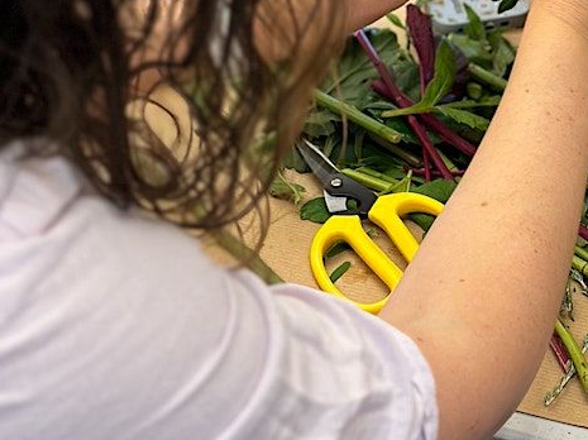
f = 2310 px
<question>Checking: how far is the spot at pixel <139, 221> from my camera right now?
1: 0.60 m 2: 1.83 m 3: 3.20 m 4: 1.05 m</question>
<answer>4</answer>
<question>Estimate the camera's range to the yellow-handled scissors at <353, 226>.
1: 2.27 m 2: 0.73 m 3: 4.03 m 4: 1.29 m</question>
<answer>4</answer>
<question>The spot at pixel <170, 261> and the spot at pixel <333, 111>: which is further from the camera?
1: the spot at pixel <170, 261> 2: the spot at pixel <333, 111></question>
<answer>2</answer>
<question>Where along the depth axis is the spot at pixel <41, 269>, counting from the camera?
1: 2.09 m 2: 1.01 m 3: 4.33 m</question>
<answer>2</answer>
<question>Distance from the spot at pixel <170, 261> to the yellow-handled scissors at <353, 226>?
1: 0.26 m 2: 0.51 m 3: 1.01 m 4: 0.13 m</question>
<answer>1</answer>
